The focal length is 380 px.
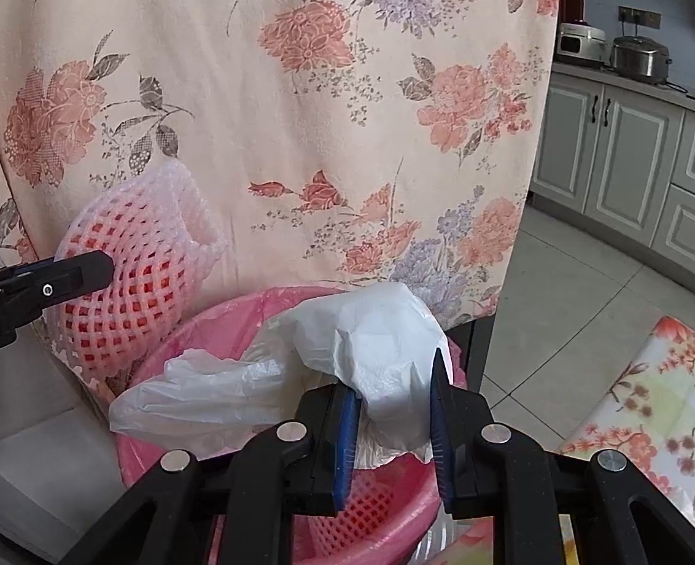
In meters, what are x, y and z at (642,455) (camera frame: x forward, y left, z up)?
(0.216, -0.236, -0.147)

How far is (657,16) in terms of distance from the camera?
1.051 meters

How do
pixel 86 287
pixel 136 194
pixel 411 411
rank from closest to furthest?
1. pixel 411 411
2. pixel 86 287
3. pixel 136 194

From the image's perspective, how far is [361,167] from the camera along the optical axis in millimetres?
368

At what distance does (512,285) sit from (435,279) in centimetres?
96.1

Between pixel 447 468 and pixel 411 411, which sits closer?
pixel 447 468

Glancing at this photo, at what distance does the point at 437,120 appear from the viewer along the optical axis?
0.405 meters

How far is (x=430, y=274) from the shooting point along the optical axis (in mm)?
522

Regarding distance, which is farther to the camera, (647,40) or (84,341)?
(647,40)

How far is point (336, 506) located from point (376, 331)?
0.057 m

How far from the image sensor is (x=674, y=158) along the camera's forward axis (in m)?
1.005

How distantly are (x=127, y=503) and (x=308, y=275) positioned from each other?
1.213 ft

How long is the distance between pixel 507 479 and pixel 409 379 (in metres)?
0.048

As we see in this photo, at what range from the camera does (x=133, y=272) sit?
0.161 meters

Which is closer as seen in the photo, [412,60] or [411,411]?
[411,411]

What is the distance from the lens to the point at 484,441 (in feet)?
0.240

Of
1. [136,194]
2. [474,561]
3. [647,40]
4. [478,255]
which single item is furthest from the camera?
[647,40]

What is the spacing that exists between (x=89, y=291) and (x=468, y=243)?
1.618ft

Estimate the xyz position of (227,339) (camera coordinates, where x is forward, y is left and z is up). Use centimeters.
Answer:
(32.9, 10.9, -5.2)

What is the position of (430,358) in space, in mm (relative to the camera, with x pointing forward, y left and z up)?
(112, -25, -23)

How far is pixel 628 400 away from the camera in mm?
260

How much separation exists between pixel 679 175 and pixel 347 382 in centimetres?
163.7

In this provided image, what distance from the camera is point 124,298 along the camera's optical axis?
0.164 meters
